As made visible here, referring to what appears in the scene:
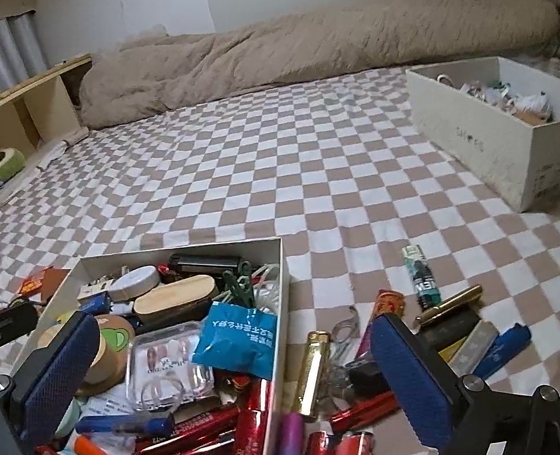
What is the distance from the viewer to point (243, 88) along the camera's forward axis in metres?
0.962

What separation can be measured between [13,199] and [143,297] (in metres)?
0.741

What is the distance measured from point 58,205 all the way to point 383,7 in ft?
3.662

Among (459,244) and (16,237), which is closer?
(459,244)

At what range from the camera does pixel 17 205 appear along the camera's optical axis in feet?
2.127

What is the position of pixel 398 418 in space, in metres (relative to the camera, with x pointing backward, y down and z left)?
(-0.193, 0.137, -0.091)

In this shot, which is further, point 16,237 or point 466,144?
point 16,237

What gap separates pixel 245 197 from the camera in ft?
1.587

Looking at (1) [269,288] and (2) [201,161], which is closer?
(1) [269,288]

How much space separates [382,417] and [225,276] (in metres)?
0.175

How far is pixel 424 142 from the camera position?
51.2 cm

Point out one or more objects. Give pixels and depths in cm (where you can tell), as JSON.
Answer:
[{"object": "checkered bedsheet", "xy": [285, 187], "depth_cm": 48.1}, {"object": "gold tube", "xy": [315, 372], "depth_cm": 23.6}, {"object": "blue lighter", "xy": [501, 348]}]

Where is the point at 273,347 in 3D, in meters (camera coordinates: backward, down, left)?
(-0.238, 0.093, 0.003)

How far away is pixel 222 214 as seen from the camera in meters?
0.457

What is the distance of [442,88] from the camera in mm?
405

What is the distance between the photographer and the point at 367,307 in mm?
282

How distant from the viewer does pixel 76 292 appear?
0.336 meters

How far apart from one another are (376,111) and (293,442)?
64.2 centimetres
